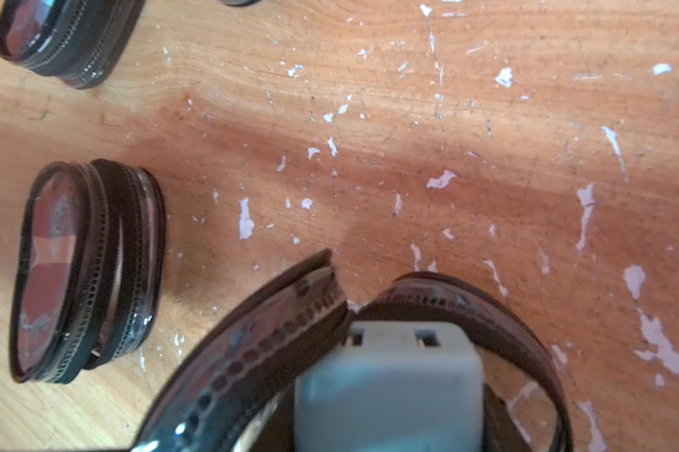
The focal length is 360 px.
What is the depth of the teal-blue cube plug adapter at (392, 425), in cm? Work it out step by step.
Real span ≈ 3.9 cm
Edge pixels: (293, 425), (483, 425)
Apparent span = 483 − 293 = 190 px
Distance = focal length × real span / apparent span = 360 × 3.9 / 190 = 7.4 cm
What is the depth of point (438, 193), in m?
0.15
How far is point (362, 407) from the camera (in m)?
0.07
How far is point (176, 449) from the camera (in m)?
0.06
